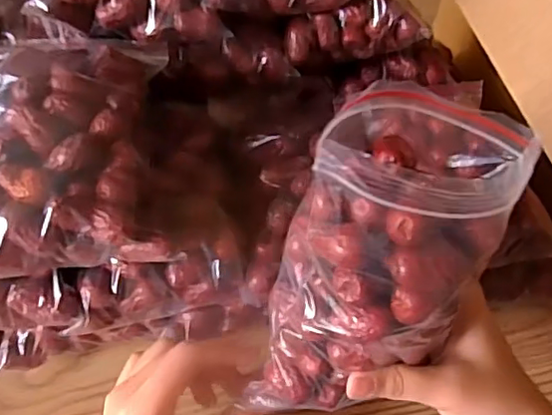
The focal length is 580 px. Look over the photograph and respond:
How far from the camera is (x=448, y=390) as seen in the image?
29.3 centimetres

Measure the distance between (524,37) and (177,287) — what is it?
0.28 m

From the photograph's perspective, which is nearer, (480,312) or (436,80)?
(480,312)

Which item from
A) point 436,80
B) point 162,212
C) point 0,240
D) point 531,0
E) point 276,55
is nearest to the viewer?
point 0,240

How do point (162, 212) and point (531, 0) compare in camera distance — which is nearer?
point (162, 212)

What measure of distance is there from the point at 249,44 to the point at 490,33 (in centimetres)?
17.1

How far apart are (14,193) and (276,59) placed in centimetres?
21.3

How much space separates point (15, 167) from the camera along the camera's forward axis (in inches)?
11.90

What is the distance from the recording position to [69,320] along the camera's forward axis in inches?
13.59

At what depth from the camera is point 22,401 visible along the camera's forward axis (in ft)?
1.33

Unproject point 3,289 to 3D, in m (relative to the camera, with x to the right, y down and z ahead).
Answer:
(-0.154, 0.046, 0.337)

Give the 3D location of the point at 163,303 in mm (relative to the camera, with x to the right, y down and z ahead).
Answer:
(-70, 60, 368)

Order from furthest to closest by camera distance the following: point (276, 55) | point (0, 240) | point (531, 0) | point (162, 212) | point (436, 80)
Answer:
point (436, 80), point (276, 55), point (531, 0), point (162, 212), point (0, 240)

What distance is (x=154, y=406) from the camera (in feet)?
0.99

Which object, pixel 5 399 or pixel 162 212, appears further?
pixel 5 399

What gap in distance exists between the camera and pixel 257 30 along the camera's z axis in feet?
1.39

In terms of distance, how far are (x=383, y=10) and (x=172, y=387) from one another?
0.977 feet

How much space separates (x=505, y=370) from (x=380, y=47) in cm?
25.8

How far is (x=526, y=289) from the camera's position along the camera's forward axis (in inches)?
17.70

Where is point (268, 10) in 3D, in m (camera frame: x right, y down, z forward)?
(-0.005, -0.139, 0.408)

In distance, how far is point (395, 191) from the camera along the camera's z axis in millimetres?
216

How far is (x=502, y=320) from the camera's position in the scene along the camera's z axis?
0.46 metres

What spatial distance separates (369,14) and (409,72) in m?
0.07
